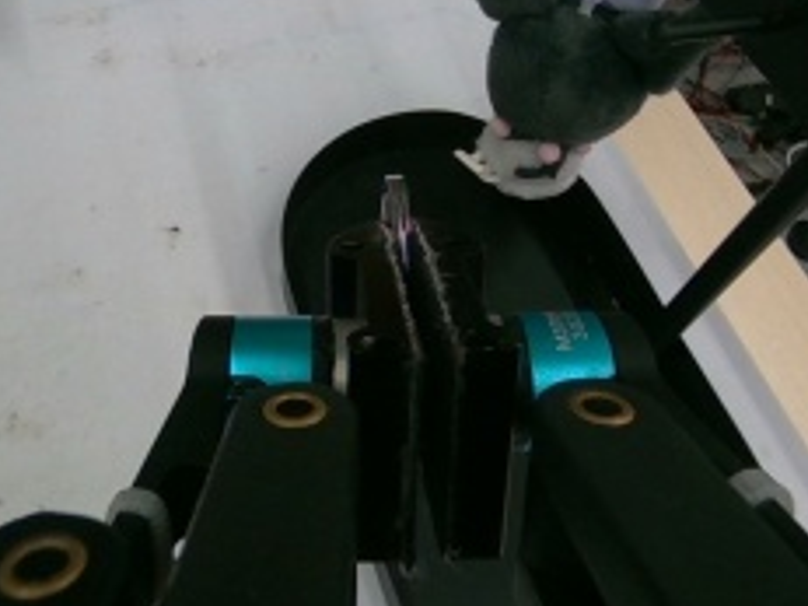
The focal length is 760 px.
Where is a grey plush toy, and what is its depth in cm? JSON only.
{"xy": [582, 57], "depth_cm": 27.7}
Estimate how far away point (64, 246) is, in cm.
36.8
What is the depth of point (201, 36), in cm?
44.7
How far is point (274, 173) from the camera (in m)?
0.40
